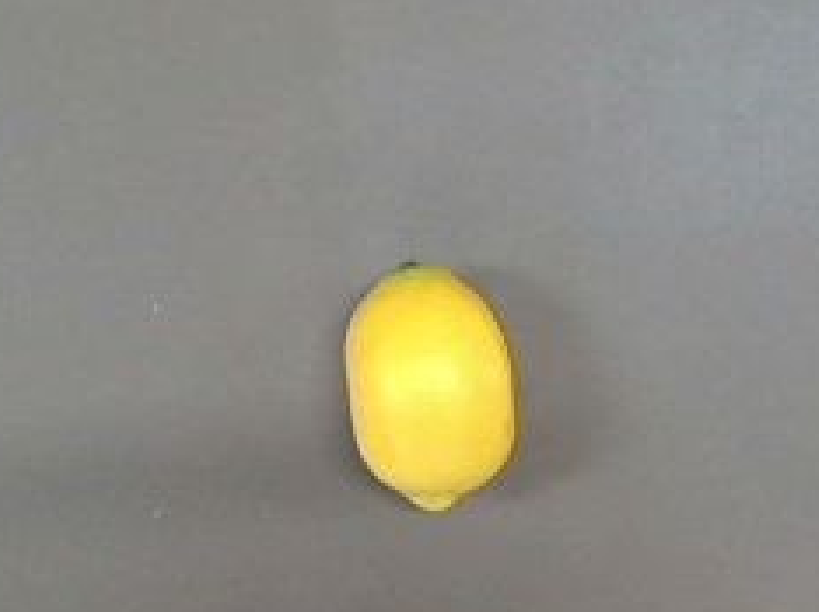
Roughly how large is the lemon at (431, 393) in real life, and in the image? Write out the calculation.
True span ~ 9.1 cm
Endpoints: (419, 266), (442, 510)
Span in pixels = sqrt((442 - 419)**2 + (510 - 266)**2) = 245 px
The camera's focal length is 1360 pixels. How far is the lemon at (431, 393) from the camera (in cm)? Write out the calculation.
Depth = focal length * true span / span in pixels = 1360 * 9.1 / 245 = 50.5 cm
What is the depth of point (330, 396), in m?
0.542
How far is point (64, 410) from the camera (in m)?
0.546
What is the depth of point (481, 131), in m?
0.519
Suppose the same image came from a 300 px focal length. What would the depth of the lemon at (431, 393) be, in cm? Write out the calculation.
Depth = focal length * true span / span in pixels = 300 * 9.1 / 245 = 11.1 cm
